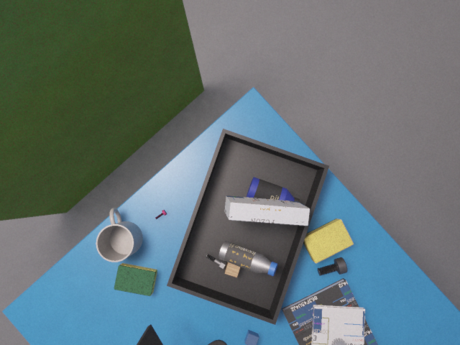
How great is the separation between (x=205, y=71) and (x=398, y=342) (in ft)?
4.39

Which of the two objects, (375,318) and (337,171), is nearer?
(375,318)

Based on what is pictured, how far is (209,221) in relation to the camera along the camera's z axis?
0.93 meters

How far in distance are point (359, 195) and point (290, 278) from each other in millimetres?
1010

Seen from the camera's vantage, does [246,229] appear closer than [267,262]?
No

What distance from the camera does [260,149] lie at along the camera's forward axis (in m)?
0.92

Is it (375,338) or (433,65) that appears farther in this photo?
(433,65)

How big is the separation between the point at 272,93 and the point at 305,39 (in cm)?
30.3

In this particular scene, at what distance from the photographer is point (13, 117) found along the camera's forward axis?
2.663ft

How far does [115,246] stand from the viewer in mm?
920

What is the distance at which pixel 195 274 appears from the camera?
36.13 inches

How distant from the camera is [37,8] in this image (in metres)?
0.61

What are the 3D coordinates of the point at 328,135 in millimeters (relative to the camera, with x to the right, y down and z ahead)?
(462, -173, 1749)

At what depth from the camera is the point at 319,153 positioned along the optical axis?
68.68 inches

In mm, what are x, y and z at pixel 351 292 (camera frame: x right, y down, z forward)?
(293, 289, 900)

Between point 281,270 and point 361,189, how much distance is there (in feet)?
3.16

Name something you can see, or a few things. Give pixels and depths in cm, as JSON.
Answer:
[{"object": "cube", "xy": [232, 269], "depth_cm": 88.8}, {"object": "box", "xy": [266, 210], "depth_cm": 77.6}]

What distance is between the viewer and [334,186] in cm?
93.3
